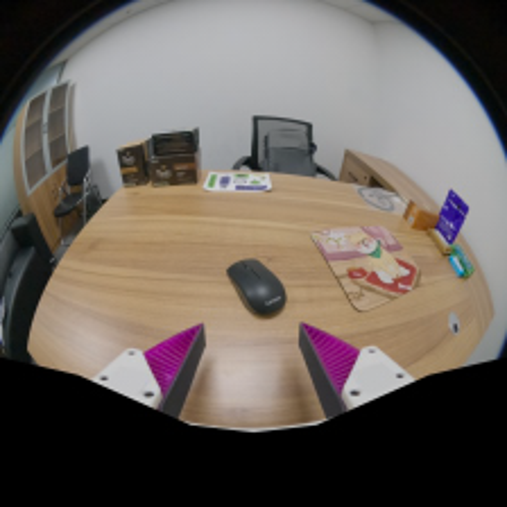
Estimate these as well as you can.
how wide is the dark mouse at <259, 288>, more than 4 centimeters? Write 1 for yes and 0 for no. 1
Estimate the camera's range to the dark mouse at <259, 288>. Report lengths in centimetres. ~27.2 centimeters
